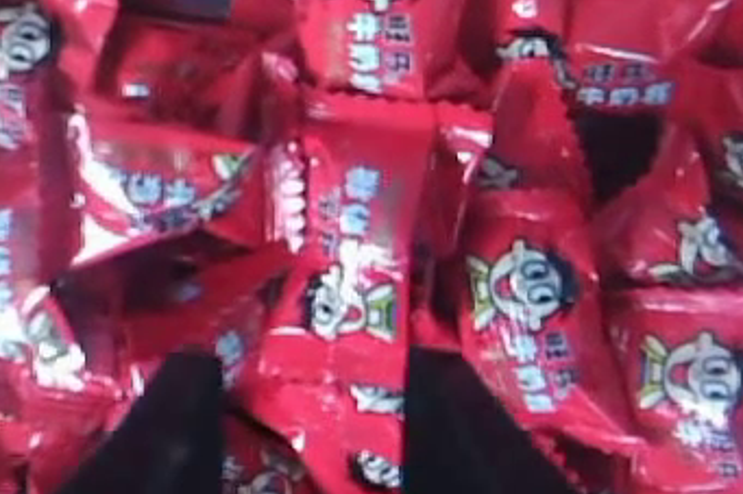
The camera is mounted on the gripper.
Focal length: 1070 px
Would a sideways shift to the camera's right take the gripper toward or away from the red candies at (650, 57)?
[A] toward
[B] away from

[A]

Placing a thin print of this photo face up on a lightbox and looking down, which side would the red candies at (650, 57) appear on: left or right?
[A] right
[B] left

[A]

